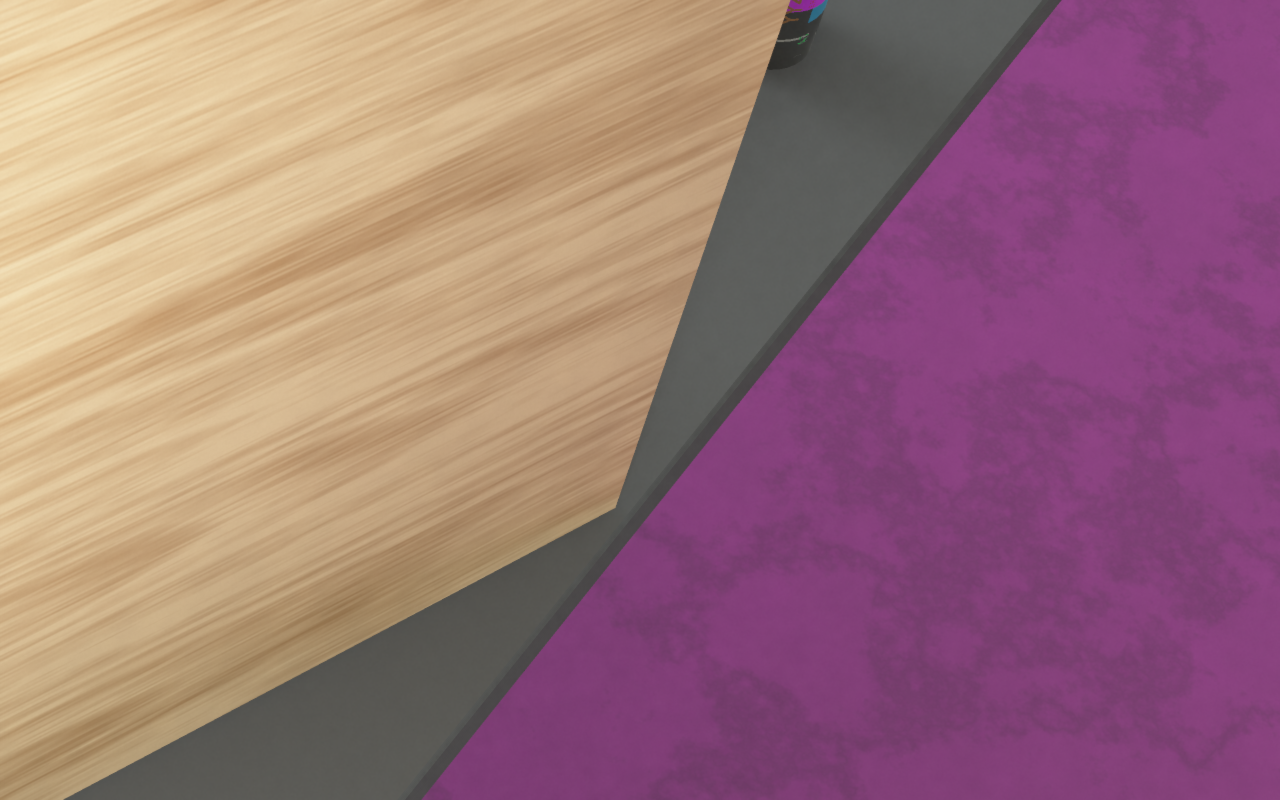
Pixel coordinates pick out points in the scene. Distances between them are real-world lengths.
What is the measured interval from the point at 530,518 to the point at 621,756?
74.8cm

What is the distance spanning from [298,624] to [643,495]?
0.622 feet

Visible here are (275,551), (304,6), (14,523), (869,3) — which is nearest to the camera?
(304,6)

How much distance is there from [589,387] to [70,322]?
0.330 metres

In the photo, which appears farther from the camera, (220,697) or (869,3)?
(869,3)

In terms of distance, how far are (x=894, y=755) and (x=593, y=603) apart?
208mm

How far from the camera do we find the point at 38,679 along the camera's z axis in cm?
132.8

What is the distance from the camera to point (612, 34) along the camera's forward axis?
4.094ft

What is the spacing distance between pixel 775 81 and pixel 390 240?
50.1cm

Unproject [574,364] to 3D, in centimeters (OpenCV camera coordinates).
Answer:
(-2.5, -1.4, 142.3)

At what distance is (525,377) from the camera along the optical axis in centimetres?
140.4

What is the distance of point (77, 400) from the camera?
1198 mm

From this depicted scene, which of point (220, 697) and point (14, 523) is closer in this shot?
point (14, 523)

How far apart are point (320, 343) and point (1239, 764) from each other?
1.181m

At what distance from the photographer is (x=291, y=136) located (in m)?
1.162

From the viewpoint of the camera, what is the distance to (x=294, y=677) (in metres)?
1.472

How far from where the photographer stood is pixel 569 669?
7.429 feet

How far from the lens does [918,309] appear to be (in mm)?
2499

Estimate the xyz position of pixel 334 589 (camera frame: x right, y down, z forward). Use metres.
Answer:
(-0.118, 0.073, 1.434)

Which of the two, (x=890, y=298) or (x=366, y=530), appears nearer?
(x=366, y=530)

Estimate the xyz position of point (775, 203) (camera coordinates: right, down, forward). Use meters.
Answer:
(0.061, -0.089, 1.678)

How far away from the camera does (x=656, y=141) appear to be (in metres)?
1.328

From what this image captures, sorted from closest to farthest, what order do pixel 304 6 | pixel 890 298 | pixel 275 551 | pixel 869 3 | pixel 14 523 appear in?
pixel 304 6, pixel 14 523, pixel 275 551, pixel 869 3, pixel 890 298
